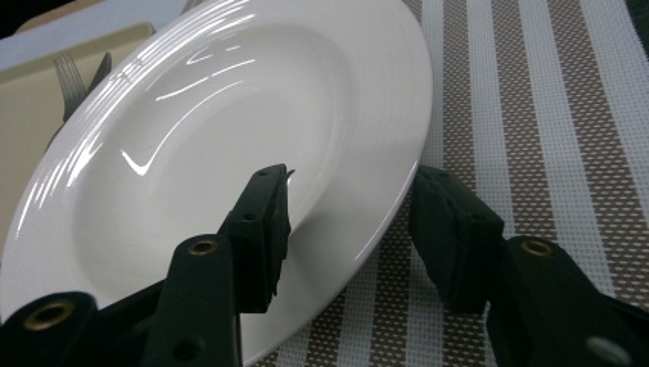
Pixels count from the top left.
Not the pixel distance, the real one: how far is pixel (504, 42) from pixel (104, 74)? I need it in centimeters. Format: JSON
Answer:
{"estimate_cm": 31.1}
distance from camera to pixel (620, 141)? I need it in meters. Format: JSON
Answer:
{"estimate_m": 0.116}
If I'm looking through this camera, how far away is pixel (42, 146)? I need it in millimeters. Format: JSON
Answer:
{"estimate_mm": 277}
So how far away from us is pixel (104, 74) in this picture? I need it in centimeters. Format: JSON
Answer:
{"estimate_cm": 29.2}
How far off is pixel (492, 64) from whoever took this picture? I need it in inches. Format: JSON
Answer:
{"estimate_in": 6.0}
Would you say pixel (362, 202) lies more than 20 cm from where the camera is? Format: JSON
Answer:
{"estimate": false}
